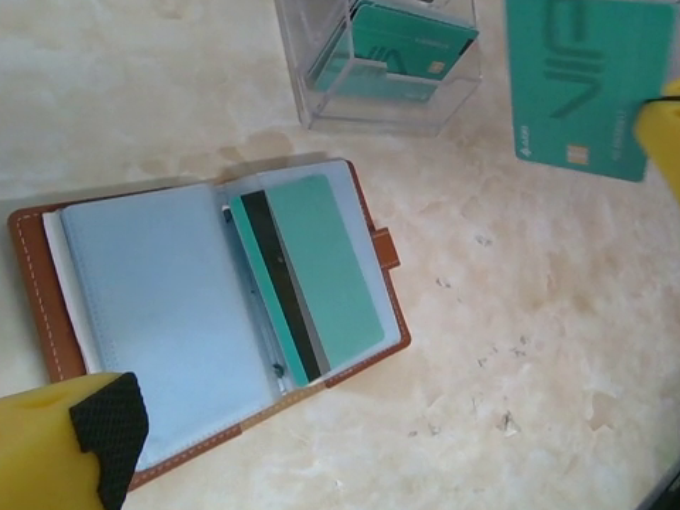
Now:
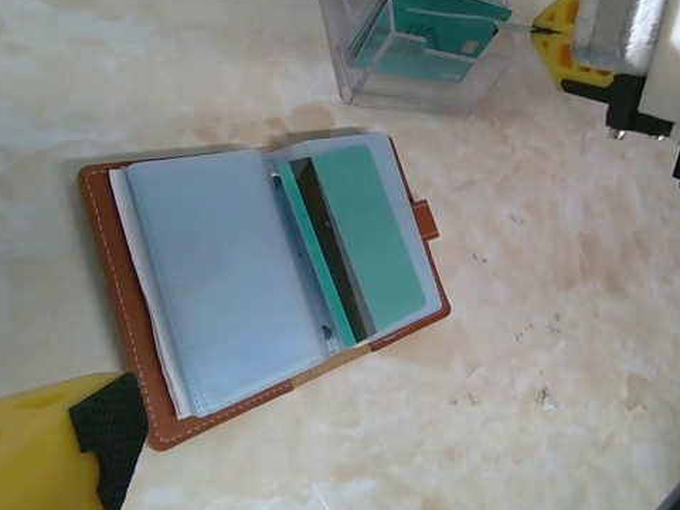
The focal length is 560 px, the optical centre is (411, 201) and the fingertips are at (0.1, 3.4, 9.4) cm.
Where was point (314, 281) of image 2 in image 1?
[266, 318]
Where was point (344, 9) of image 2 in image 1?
[304, 30]
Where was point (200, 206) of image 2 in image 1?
[142, 247]
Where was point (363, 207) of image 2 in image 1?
[319, 240]
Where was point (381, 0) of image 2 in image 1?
[341, 24]
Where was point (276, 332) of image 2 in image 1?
[223, 375]
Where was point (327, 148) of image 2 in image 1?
[282, 179]
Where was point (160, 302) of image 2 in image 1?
[97, 352]
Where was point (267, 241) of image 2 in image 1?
[214, 280]
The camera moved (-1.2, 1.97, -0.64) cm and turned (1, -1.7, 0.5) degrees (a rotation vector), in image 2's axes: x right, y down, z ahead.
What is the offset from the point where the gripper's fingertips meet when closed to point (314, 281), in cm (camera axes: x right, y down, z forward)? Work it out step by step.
In image 1: (266, 318)
Lens distortion: small
With the camera's turn undone = (266, 318) rotated by (-1, 1.7, -0.5) degrees = (284, 329)
Shift in y = 329 - 281 = 48 px
Pixels from centre = 329 - 201 = 128 px
Depth = (focal length · move down - pixels from centre · move ahead) / shift = (560 · 1.97 - 128 · (-0.64)) / 48 = (1103.2 - (-81.92)) / 48 = 1185.12 / 48 = 24.7 cm
Right of the camera = (x - centre x) · depth / focal length = (314 - 411) · 24.7 / 560 = -4.3 cm
Down from the camera = (y - centre y) · depth / focal length = (281 - 201) · 24.7 / 560 = 3.5 cm
From the fingertips = (right, down, depth) - fingertips = (-4.3, 3.5, 24.7) - (0.1, 3.4, 9.4) = (-4.4, 0.1, 15.3) cm
Would closing now pinch that exact spot? no
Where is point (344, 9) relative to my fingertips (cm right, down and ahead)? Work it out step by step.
In image 1: (304, 30)
Lens distortion: small
With the camera's turn undone = (304, 30) rotated by (-1, 1.7, -0.5) degrees = (320, 42)
Shift in y = 42 - 9 = 33 px
Pixels from centre = 42 - 201 = -159 px
Depth = (focal length · move down - pixels from centre · move ahead) / shift = (560 · 1.97 - (-159) · (-0.64)) / 33 = (1103.2 - 101.76) / 33 = 1001.44 / 33 = 30.3 cm
Right of the camera = (x - centre x) · depth / focal length = (344 - 411) · 30.3 / 560 = -3.6 cm
Down from the camera = (y - centre y) · depth / focal length = (9 - 201) · 30.3 / 560 = -10.4 cm
From the fingertips = (right, down, depth) - fingertips = (-3.6, -10.4, 30.3) - (0.1, 3.4, 9.4) = (-3.7, -13.8, 20.9) cm
Would closing now pinch that exact spot? no
